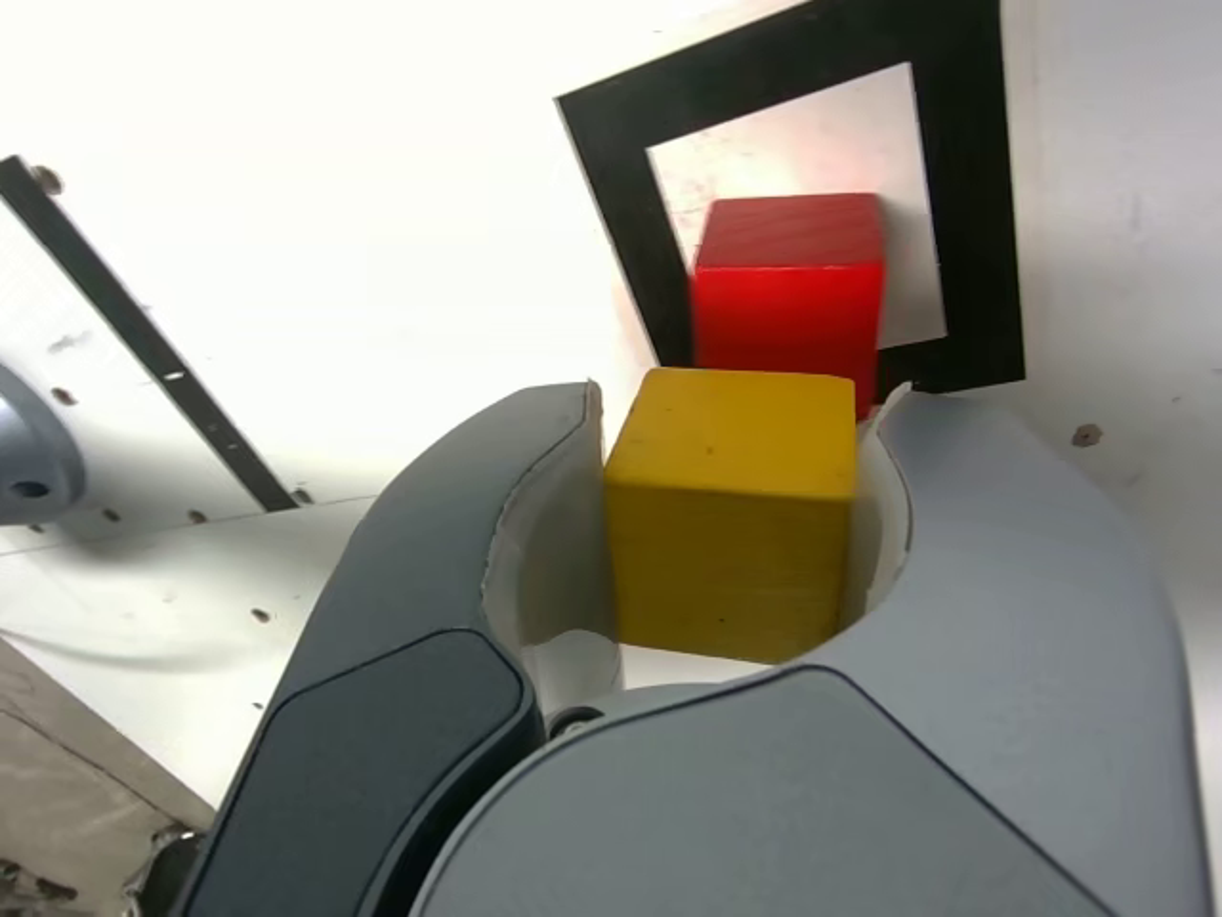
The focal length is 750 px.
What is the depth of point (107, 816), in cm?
285.1
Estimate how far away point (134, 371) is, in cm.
27.9
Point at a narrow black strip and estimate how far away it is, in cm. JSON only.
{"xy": [132, 335], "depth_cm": 26.6}
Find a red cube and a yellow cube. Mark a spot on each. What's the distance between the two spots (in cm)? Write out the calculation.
Red cube: at (791, 308), depth ≈ 15.7 cm
Yellow cube: at (728, 509), depth ≈ 11.1 cm
Difference in the image plane ≈ 4.4 cm
Depth difference = 15.7 - 11.1 = 4.6 cm
Total distance = √(difference in the image plane² + depth difference²) = √(4.4² + 4.6²) = 6.4 cm
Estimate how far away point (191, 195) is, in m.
0.224
